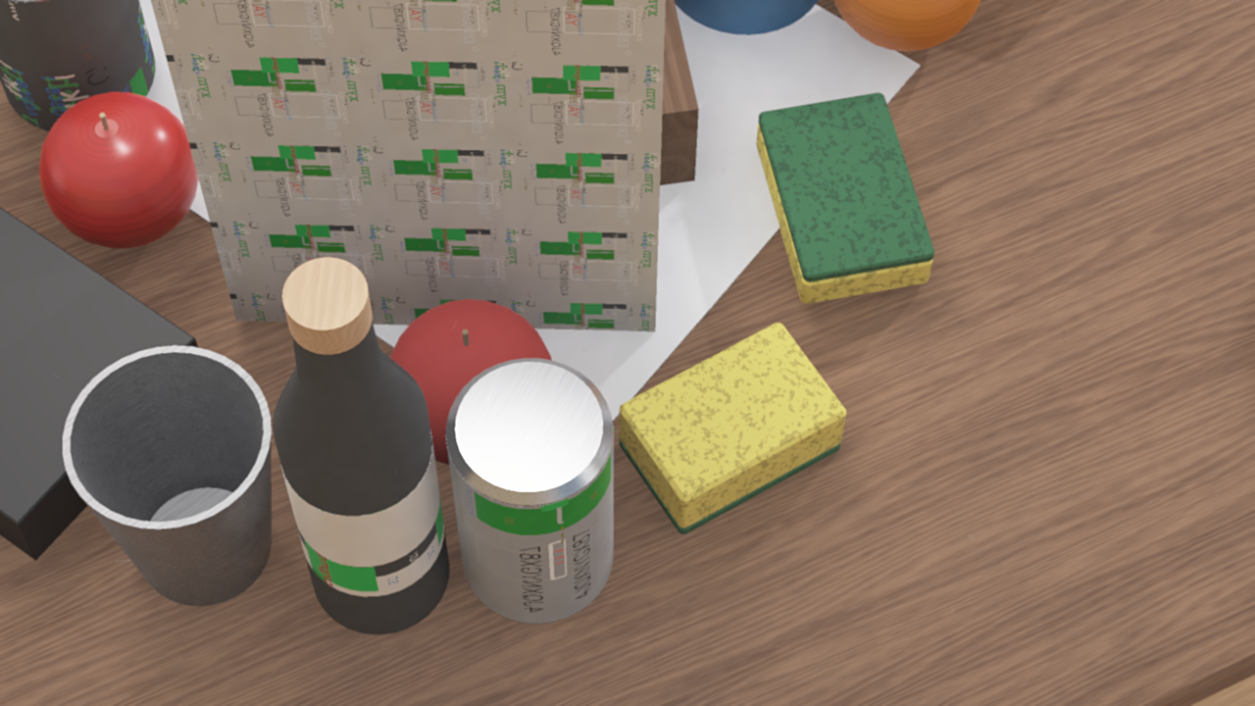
**the depth at the bottle located at (358, 459)?
1: 1.563 m 2: 0.287 m 3: 0.888 m 4: 0.504 m**
3

**Hey, which is nearer the camera, the can located at (532, 488) or point (1204, 230)?
1: the can located at (532, 488) 2: point (1204, 230)**
1

**Measure how far the sponge located at (730, 428) and the bottle located at (358, 459) are from each other.
1: 0.202 m 2: 0.332 m 3: 0.124 m 4: 0.075 m**
1

**Depth estimate for the sponge located at (730, 428), please.
1: 4.052 m 2: 1.028 m 3: 2.041 m 4: 8.044 m**
2

**Next, the distance between point (547, 352) and the can located at (532, 488).
1: 0.231 m 2: 0.129 m**
2

**In this picture, how far from the camera is point (671, 4)?
1: 1.114 m 2: 4.222 m 3: 2.169 m 4: 8.220 m**
1

**Point (1133, 458): less than 2 m from camera?
1: Yes 2: No**
1

